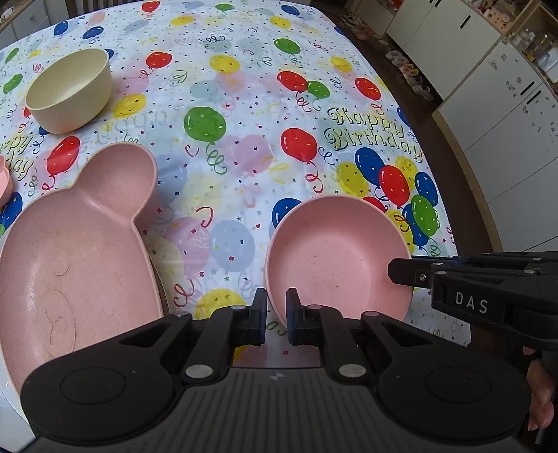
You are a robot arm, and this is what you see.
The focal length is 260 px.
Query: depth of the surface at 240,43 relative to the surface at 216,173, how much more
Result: The surface at 240,43 is 8.5 cm farther back.
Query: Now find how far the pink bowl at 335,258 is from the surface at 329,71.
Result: Roughly 30.0 cm in a straight line.
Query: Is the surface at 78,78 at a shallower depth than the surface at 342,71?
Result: Yep.
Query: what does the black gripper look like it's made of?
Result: looks like black plastic
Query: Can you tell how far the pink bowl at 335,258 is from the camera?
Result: About 20.9 cm.
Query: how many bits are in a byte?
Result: eight
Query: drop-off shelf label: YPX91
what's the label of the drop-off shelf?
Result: YPX91
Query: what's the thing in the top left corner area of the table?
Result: it's a plain off-white bowl or cup, sitting empty on the cloth.
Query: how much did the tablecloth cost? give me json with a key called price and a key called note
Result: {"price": null, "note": "can't tell the price from a photo"}
